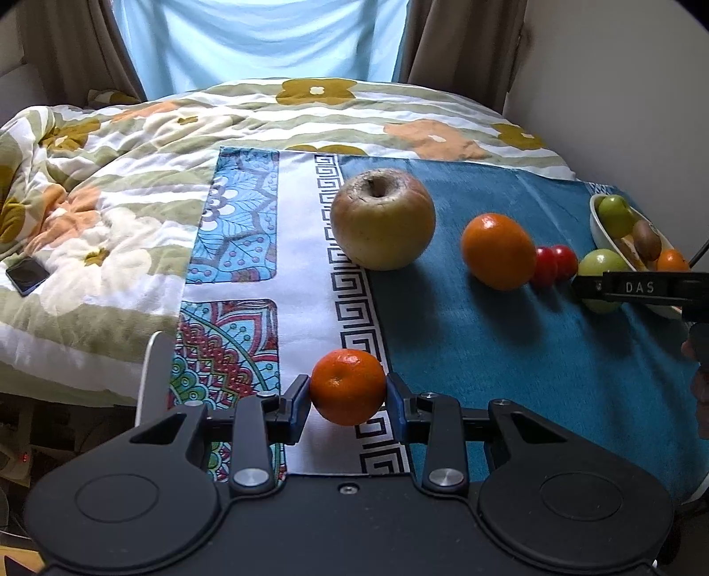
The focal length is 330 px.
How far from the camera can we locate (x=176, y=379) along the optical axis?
16.6 cm

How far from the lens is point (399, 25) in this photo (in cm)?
110.0

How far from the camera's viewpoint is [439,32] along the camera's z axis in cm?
100.8

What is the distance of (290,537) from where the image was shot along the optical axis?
0.152 feet

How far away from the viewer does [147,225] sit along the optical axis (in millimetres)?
530

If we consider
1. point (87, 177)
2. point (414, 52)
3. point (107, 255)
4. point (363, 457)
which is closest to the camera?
point (363, 457)

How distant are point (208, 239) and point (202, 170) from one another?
54.3cm

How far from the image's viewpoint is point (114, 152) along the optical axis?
0.676m

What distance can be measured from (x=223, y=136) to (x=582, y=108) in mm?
1249

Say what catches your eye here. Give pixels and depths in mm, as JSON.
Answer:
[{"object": "patterned cloth", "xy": [306, 248], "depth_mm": 248}, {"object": "small mandarin", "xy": [348, 387], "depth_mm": 134}]

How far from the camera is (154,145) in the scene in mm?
703

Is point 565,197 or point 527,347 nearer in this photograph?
point 527,347

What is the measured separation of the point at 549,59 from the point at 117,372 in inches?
66.97

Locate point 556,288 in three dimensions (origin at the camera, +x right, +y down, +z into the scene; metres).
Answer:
(0.186, -0.017, 0.254)

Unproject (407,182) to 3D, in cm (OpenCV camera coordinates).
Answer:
(3.9, -8.3, 20.6)

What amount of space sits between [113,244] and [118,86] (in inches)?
45.95

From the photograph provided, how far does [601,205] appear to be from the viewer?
307mm

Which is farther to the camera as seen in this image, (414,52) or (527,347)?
(414,52)
